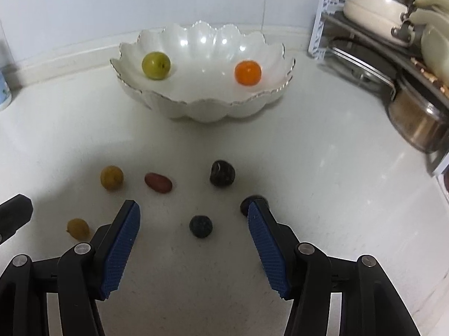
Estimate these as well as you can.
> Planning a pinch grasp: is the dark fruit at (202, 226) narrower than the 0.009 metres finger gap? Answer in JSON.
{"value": false}
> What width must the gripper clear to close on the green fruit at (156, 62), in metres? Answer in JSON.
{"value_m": 0.048}
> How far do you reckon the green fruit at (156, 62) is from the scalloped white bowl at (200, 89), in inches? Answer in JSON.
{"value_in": 3.3}
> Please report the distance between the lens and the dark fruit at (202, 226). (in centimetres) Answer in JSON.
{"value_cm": 20.1}
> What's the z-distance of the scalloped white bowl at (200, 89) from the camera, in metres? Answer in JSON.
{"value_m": 0.366}
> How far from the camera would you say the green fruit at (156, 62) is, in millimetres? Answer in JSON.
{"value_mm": 355}
